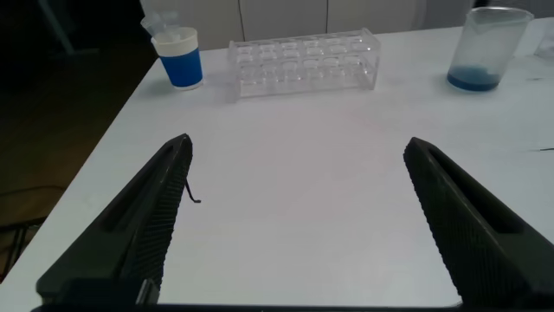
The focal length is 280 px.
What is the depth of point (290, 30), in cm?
132.4
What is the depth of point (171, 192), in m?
0.095
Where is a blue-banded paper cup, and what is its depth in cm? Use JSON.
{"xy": [176, 43], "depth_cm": 45.4}
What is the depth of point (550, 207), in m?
0.276
